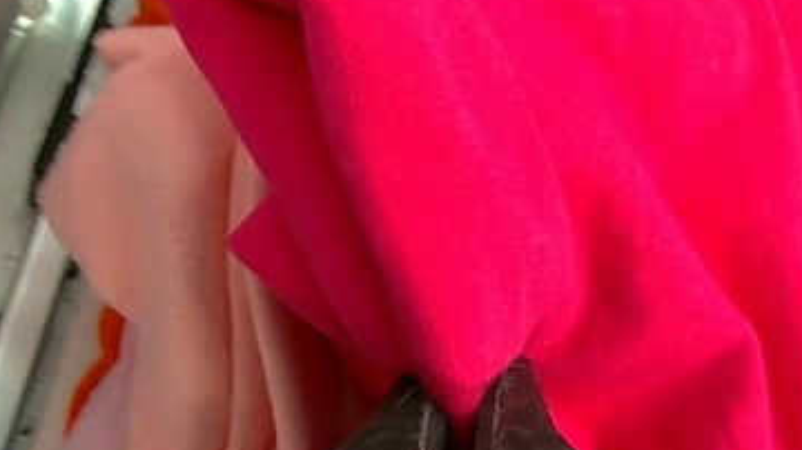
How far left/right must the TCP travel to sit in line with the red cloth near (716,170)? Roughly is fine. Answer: For the red cloth near (716,170): 46 mm right.
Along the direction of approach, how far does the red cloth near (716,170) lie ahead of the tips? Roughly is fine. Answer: 45 mm forward.
